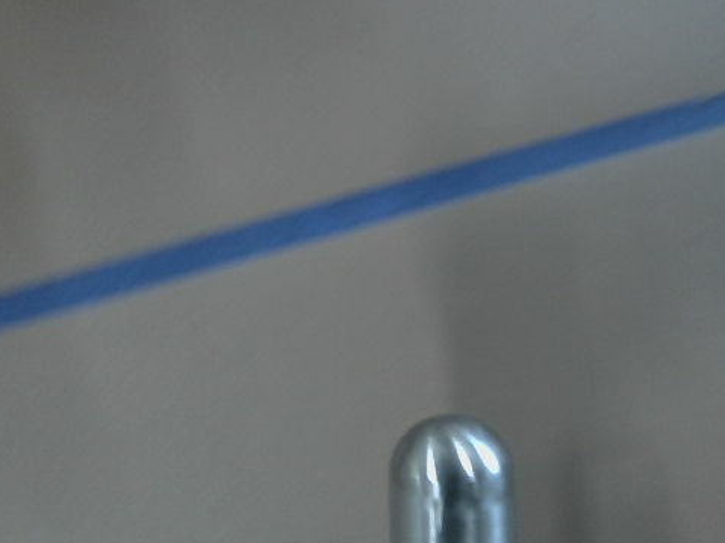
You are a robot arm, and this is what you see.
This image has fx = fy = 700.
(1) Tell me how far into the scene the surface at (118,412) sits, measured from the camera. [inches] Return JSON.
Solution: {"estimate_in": 7.2}
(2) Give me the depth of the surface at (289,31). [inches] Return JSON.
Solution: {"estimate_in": 7.1}
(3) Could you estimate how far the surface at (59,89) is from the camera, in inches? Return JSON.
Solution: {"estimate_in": 7.2}
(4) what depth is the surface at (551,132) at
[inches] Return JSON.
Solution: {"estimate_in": 7.0}
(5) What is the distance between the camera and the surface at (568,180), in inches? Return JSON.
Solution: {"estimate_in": 7.0}
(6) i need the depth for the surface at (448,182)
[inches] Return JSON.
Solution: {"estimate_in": 7.1}
